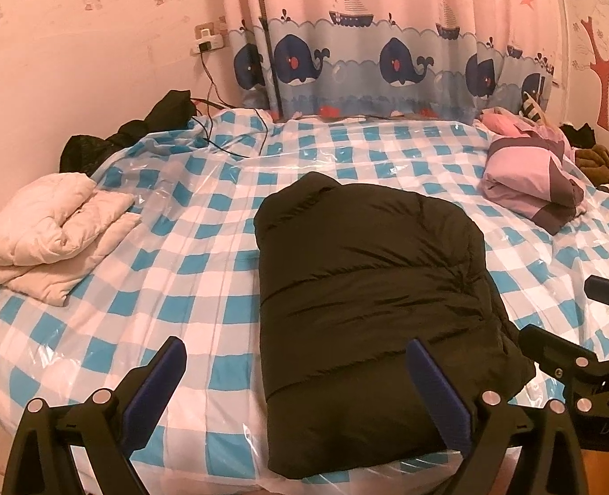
larger camera distance the puffy black jacket seen at (368, 293) or the spot at (468, 183) ... the spot at (468, 183)
the spot at (120, 332) z-depth ... 0.352 m
the spot at (160, 217) distance from viewpoint ... 0.583 m
the puffy black jacket seen at (368, 293) to the spot at (480, 140) straight line ... 0.926 m
which farther the spot at (480, 140) vs the spot at (170, 472) ... the spot at (480, 140)
the spot at (121, 397) range from camera ... 0.062 m
the spot at (128, 180) depth (from camera) ... 0.595 m
